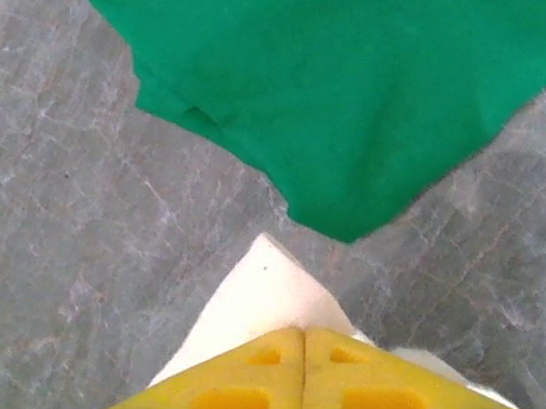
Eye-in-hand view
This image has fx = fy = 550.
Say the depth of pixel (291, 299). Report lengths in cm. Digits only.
12.7
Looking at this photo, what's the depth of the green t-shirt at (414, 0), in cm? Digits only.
18.8
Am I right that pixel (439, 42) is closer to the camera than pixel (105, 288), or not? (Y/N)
Y.
